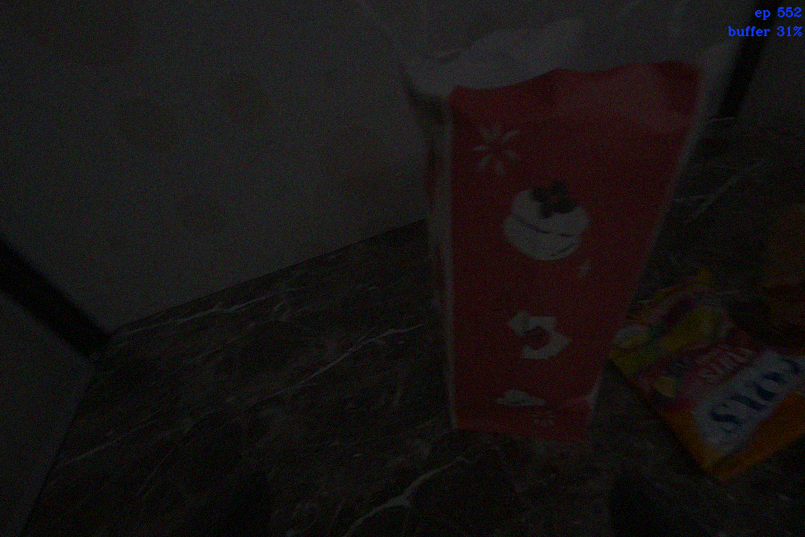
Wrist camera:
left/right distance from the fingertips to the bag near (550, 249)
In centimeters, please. 5.9 right
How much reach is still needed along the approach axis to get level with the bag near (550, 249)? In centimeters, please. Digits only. 10.7
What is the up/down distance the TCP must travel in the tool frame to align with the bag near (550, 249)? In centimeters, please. 2.5 up
